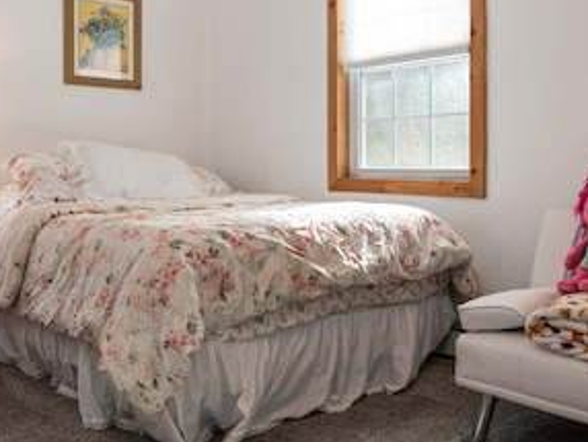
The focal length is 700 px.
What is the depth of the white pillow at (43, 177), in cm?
337.7
